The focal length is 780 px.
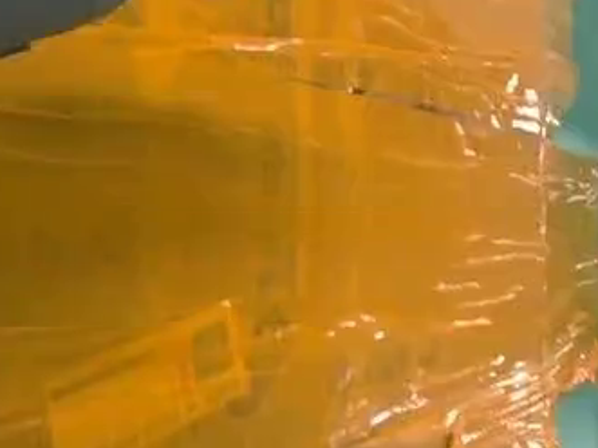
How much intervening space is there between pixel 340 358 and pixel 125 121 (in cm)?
14.0

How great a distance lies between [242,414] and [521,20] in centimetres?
30.7

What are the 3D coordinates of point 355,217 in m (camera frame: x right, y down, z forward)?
(0.025, -0.003, 0.334)

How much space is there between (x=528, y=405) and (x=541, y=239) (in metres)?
0.102

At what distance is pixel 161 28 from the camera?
256 millimetres

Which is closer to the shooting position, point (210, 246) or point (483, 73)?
point (210, 246)

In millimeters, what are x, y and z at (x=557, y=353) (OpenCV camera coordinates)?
(169, 83, 498)

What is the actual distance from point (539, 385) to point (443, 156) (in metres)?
0.177

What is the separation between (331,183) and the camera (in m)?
0.323

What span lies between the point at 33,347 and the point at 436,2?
0.858 ft

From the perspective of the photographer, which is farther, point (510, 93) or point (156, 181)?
point (510, 93)

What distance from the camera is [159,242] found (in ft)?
0.844

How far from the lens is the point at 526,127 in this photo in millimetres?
468

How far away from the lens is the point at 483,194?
425 millimetres

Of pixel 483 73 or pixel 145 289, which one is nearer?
pixel 145 289

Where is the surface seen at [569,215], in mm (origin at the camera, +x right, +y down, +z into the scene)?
(189, -6, 524)

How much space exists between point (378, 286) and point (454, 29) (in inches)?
5.84

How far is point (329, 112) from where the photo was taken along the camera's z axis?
0.321 metres

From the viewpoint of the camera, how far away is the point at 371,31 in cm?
34.4

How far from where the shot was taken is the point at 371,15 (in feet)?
1.127

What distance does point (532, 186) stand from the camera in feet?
1.553
